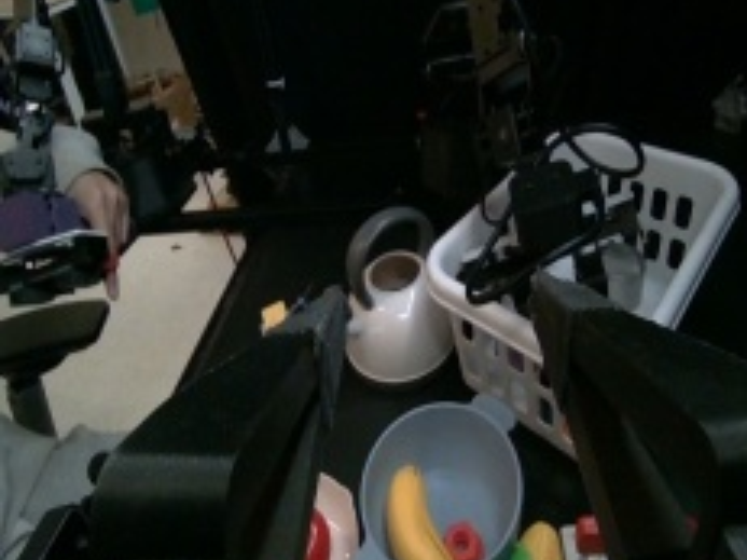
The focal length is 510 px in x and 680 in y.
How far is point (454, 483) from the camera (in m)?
0.432
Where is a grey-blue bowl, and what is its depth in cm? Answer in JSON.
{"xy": [467, 458], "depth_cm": 43.1}
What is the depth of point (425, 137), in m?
0.722
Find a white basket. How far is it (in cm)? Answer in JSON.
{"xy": [687, 205], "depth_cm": 55.1}
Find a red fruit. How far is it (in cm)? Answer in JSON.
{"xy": [464, 542], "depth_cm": 39.0}
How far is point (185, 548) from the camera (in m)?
0.070
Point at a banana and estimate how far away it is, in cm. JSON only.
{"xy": [418, 545], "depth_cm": 36.9}
